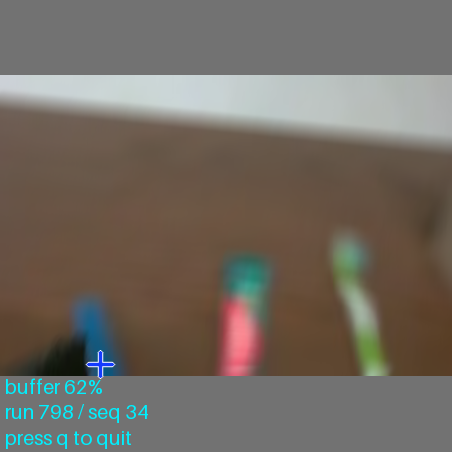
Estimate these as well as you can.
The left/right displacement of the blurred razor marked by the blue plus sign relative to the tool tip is 11.3 cm to the left.
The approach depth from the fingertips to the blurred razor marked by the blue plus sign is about 12.2 cm.
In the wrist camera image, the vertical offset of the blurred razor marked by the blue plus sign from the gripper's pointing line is 13.0 cm down.
